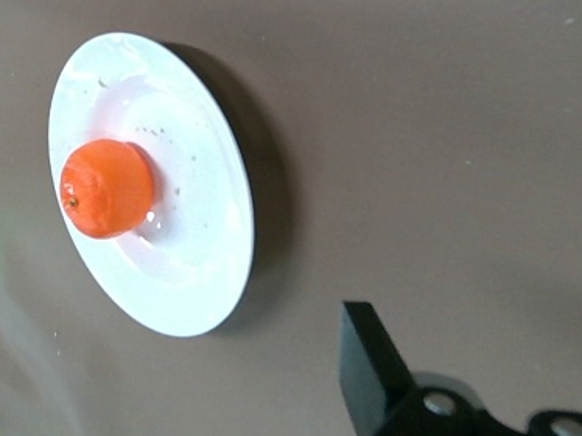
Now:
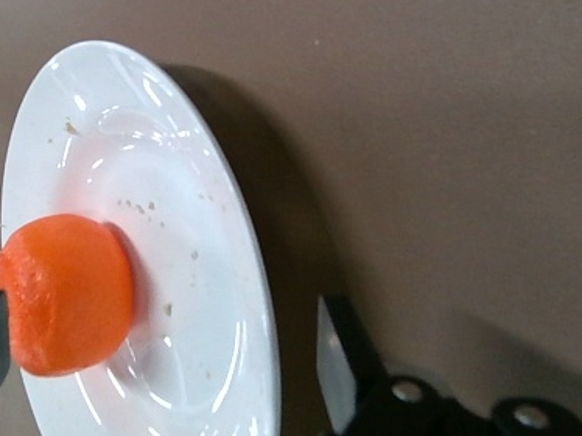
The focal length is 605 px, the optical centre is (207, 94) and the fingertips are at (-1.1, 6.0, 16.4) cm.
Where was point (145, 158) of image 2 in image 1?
[156, 101]
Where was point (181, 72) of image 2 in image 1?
[176, 47]
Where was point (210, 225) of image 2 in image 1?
[204, 140]
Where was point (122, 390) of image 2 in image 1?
[147, 243]
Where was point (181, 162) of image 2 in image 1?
[183, 104]
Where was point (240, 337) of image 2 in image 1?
[226, 201]
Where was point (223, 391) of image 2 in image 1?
[216, 235]
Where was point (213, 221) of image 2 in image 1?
[206, 138]
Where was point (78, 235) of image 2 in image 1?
[116, 152]
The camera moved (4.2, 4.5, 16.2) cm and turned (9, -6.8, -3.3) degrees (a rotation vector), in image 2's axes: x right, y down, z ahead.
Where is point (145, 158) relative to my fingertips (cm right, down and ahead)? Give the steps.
In image 1: (156, 101)
Lens distortion: small
With the camera's turn undone = (156, 101) rotated by (-9, 6.8, 3.3) degrees = (225, 196)
Shift in x = 225 - 145 = 80 px
Pixels from centre = 225 - 207 = 18 px
Depth = (focal length * move right - pixels from centre * move ahead) / shift = (605 * 4.2 - 18 * 16.2) / 80 = (2541 - 291.6) / 80 = 2249.4 / 80 = 28.1 cm
Right of the camera = (x - centre x) * depth / focal length = (145 - 207) * 28.1 / 605 = -2.9 cm
Down from the camera = (y - centre y) * depth / focal length = (158 - 94) * 28.1 / 605 = 3.0 cm
From the fingertips = (right, down, depth) - fingertips = (-2.9, 3.0, 28.1) - (-1.1, 6.0, 16.4) = (-1.8, -3.0, 11.7) cm
Between the fingers? no
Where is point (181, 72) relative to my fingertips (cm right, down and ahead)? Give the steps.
In image 1: (176, 47)
Lens distortion: small
With the camera's turn undone = (176, 47) rotated by (-9, 6.8, 3.3) degrees = (248, 143)
Shift in y = 143 - 72 = 71 px
Pixels from centre = 143 - 94 = 49 px
Depth = (focal length * move down - pixels from centre * move ahead) / shift = (605 * 4.5 - 49 * 16.2) / 71 = (2722.5 - 793.8) / 71 = 1928.7 / 71 = 27.2 cm
Right of the camera = (x - centre x) * depth / focal length = (181 - 207) * 27.2 / 605 = -1.2 cm
Down from the camera = (y - centre y) * depth / focal length = (72 - 94) * 27.2 / 605 = -1.0 cm
From the fingertips = (right, down, depth) - fingertips = (-1.2, -1.0, 27.2) - (-1.1, 6.0, 16.4) = (-0.1, -7.0, 10.8) cm
Between the fingers? no
